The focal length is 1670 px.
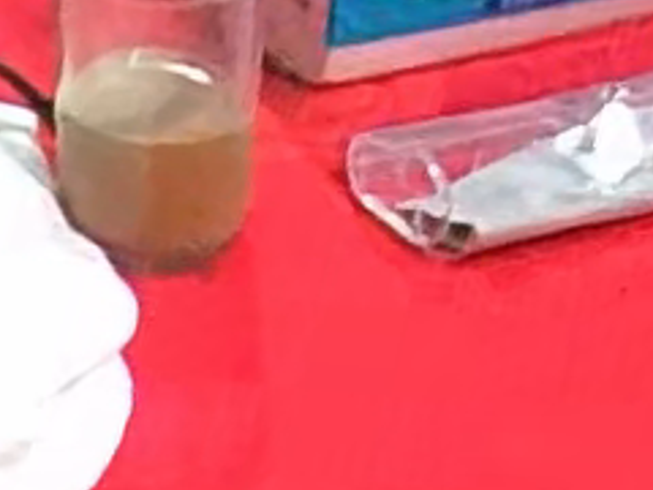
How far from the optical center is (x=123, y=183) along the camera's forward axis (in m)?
0.410

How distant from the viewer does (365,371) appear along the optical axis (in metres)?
0.394

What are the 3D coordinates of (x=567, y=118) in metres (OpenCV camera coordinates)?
(0.068, -0.036, 0.468)

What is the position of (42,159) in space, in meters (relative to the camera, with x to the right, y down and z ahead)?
(-0.071, -0.021, 0.421)

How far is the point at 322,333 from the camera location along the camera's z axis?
16.08 inches

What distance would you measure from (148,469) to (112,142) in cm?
8.2

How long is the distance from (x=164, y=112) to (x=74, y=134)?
0.077ft

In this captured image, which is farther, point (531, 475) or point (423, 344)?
point (423, 344)

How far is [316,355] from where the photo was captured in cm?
40.2

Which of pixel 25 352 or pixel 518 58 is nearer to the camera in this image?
pixel 25 352

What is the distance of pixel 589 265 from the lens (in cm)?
43.3

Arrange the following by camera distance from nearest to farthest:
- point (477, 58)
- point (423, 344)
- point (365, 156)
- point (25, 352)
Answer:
point (25, 352)
point (423, 344)
point (365, 156)
point (477, 58)

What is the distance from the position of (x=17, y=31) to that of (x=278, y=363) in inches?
7.13

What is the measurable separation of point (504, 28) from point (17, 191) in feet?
0.600

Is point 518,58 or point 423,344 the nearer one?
point 423,344

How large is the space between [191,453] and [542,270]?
0.109m

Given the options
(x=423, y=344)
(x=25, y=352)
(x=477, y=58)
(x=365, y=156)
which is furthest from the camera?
(x=477, y=58)

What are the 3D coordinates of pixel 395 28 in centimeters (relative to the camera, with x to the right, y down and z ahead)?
(2.1, -6.4, 49.6)

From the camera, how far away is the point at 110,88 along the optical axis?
1.383ft

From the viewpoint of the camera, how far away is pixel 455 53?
1.707ft

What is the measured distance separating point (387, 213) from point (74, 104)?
9.0cm

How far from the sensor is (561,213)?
44.3 centimetres

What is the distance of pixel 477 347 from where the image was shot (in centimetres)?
40.0
